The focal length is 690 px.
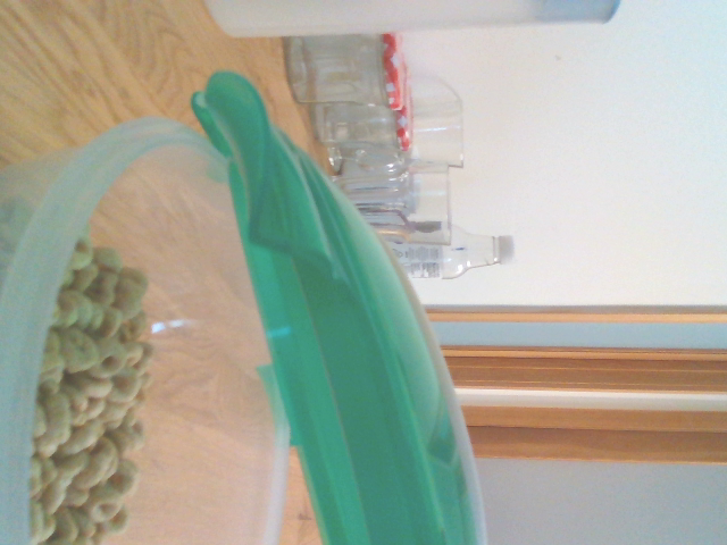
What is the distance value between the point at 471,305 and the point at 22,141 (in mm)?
1010

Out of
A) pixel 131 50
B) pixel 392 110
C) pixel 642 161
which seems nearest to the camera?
pixel 131 50

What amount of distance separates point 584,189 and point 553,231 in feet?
0.320

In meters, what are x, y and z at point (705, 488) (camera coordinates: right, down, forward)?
(0.936, 0.612, 1.909)

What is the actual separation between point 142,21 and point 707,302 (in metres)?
1.053

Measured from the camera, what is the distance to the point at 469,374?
71.98 inches

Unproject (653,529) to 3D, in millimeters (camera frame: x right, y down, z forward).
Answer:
(786, 719, 1895)

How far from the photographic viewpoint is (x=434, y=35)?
72.9cm

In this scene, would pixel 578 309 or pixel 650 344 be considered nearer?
pixel 578 309

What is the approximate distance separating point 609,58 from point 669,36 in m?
0.061

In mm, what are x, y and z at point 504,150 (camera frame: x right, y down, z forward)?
(177, -147, 876)

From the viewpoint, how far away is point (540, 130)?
0.841 metres

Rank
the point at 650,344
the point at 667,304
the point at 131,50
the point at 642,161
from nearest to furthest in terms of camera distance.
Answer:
the point at 131,50
the point at 642,161
the point at 667,304
the point at 650,344

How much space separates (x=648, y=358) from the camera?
5.825 ft

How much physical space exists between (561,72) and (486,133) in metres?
0.120

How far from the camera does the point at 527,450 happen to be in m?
2.004

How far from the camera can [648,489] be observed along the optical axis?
76.25 inches

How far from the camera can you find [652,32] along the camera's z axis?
716 mm

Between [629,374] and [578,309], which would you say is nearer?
[578,309]

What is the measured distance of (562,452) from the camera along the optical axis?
6.541ft

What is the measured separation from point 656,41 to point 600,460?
1513 millimetres

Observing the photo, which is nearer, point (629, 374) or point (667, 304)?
point (667, 304)

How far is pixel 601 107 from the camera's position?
80.5 cm
